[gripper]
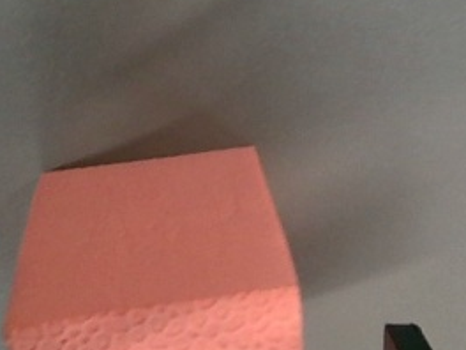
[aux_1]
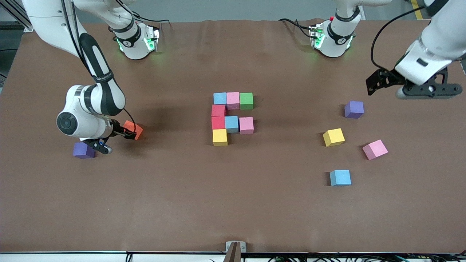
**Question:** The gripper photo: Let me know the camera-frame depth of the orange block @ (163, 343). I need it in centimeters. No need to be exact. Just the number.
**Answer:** 14

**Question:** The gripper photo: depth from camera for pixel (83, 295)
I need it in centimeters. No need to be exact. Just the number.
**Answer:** 14

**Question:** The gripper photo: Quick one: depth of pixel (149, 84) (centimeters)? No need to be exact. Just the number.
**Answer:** 18

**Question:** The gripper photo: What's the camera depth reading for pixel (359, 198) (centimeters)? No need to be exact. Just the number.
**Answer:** 20

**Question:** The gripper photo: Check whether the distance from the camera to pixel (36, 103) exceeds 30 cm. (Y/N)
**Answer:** N.

